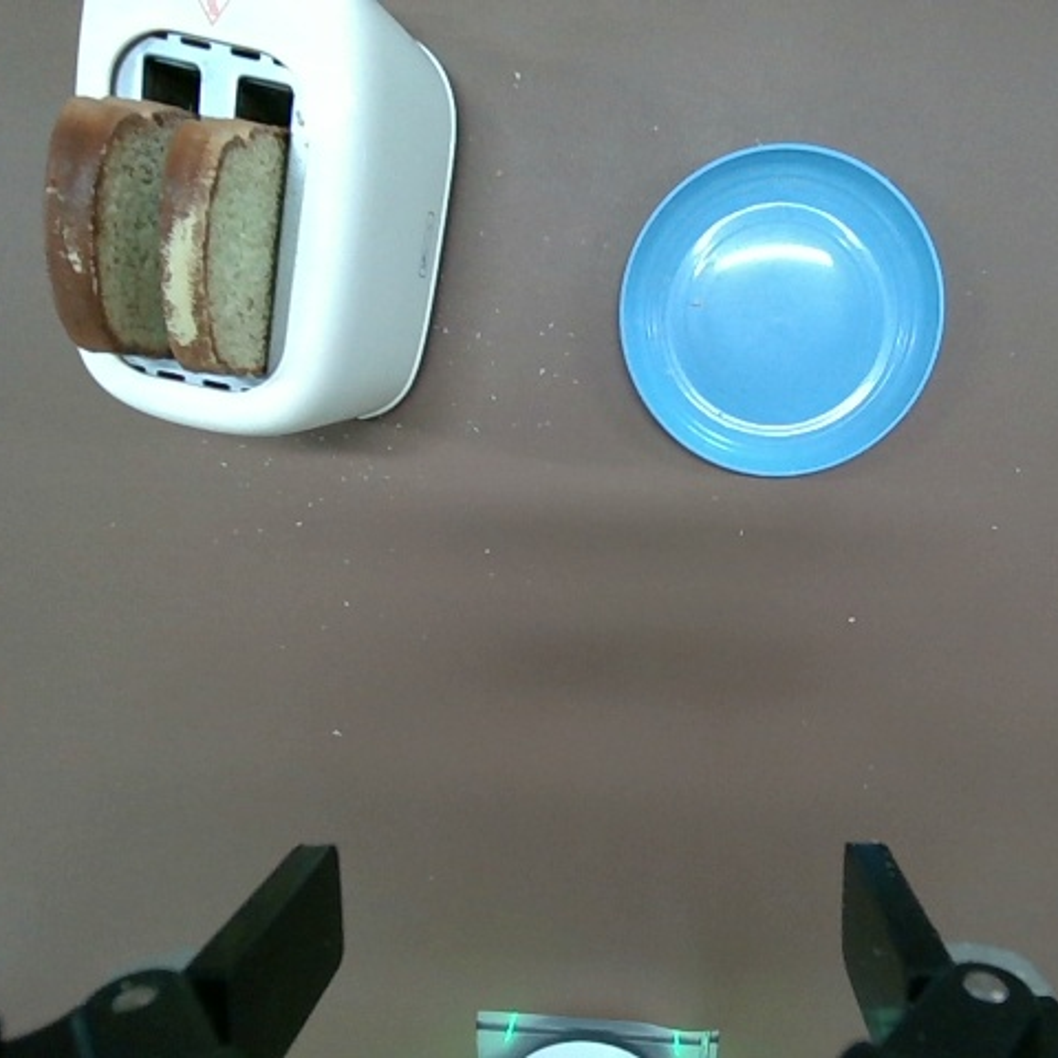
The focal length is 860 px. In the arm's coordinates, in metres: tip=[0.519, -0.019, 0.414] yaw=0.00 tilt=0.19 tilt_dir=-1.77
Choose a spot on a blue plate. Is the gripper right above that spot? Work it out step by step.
Blue plate: at (781, 285)
Spot straight below the gripper: (655, 463)
Offset right in the picture ~ 0.082 m
Offset up in the picture ~ 0.112 m
Picture right, in the arm's axes = (cos(yaw), sin(yaw)) = (cos(0.00), sin(0.00)) = (1.000, 0.000)
Picture up, in the arm's axes = (-sin(yaw), cos(yaw)) = (0.000, 1.000)
Move = offset right * picture right + offset up * picture up = 0.082 * (1.000, 0.000) + 0.112 * (0.000, 1.000) = (0.082, 0.112) m
Target = tip + move = (0.519, -0.019) + (0.082, 0.112) = (0.601, 0.093) m
Distance to move = sqrt(0.082**2 + 0.112**2) = 0.139 m
Lined up (within 0.02 m)? 0.139 >= 0.02, so no
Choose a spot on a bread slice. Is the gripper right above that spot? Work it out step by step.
Bread slice: at (223, 197)
Spot straight below the gripper: (655, 463)
Offset right in the picture ~ -0.160 m
Offset up in the picture ~ 0.148 m
Picture right, in the arm's axes = (cos(yaw), sin(yaw)) = (cos(0.00), sin(0.00)) = (1.000, 0.000)
Picture up, in the arm's axes = (-sin(yaw), cos(yaw)) = (0.000, 1.000)
Move = offset right * picture right + offset up * picture up = -0.160 * (1.000, 0.000) + 0.148 * (0.000, 1.000) = (-0.160, 0.148) m
Target = tip + move = (0.519, -0.019) + (-0.160, 0.148) = (0.359, 0.129) m
Distance to move = sqrt((-0.160)**2 + 0.148**2) = 0.218 m
Lined up (within 0.02 m)? 0.218 >= 0.02, so no
